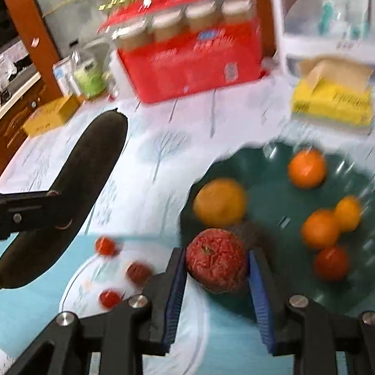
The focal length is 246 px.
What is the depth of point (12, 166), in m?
0.517
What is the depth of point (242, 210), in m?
0.261
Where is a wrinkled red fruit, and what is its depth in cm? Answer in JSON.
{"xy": [217, 264], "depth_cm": 10.5}
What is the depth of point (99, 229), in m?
0.323
